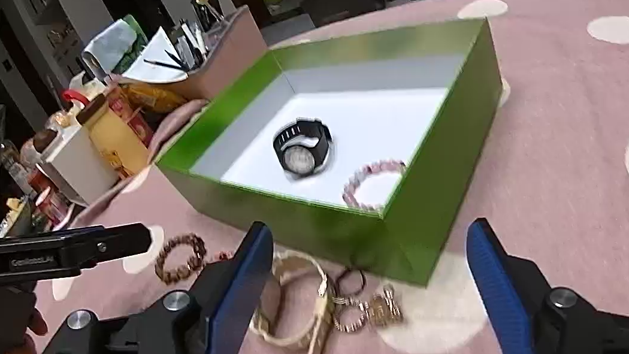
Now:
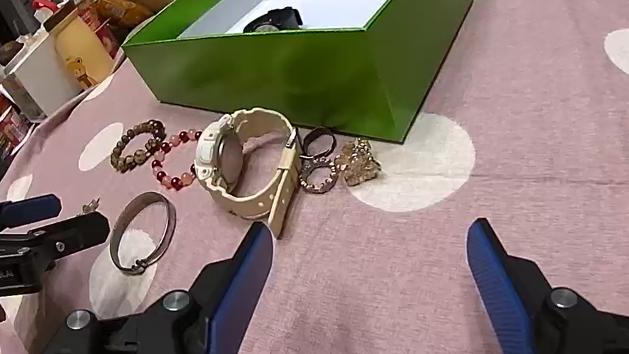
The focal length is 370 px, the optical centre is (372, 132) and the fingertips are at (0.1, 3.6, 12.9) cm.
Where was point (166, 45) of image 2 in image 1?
[200, 179]
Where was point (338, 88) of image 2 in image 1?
[366, 232]
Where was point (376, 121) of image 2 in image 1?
[401, 262]
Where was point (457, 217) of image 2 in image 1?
out of view
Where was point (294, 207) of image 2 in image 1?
[329, 344]
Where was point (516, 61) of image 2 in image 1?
[537, 188]
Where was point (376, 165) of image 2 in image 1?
[401, 313]
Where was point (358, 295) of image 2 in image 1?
out of view
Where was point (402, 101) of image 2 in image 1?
[426, 242]
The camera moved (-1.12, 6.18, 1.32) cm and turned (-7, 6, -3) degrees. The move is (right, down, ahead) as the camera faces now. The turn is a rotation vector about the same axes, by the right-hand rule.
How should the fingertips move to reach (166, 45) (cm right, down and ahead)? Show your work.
In image 1: (200, 179)
Lens distortion: too large to triangulate
Estimated depth ≈ 24.1 cm
Right of the camera ≈ -15.5 cm
Down from the camera ≈ -6.5 cm
From the fingertips = (right, down, depth) − fingertips = (-15.5, -6.5, 24.1) − (0.1, 3.6, 12.9) = (-15.6, -10.1, 11.2) cm
If I closed now, would that point be between the fingertips? no
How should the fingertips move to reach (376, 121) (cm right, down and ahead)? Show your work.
In image 1: (401, 262)
Lens distortion: too large to triangulate
Estimated depth ≈ 20.1 cm
Right of the camera = (x − centre x) × depth / focal length = (376 − 372) × 20.1 / 370 = 0.2 cm
Down from the camera = (y − centre y) × depth / focal length = (121 − 132) × 20.1 / 370 = -0.6 cm
From the fingertips = (right, down, depth) − fingertips = (0.2, -0.6, 20.1) − (0.1, 3.6, 12.9) = (0.1, -4.2, 7.2) cm
If I closed now, would that point be between the fingertips? no
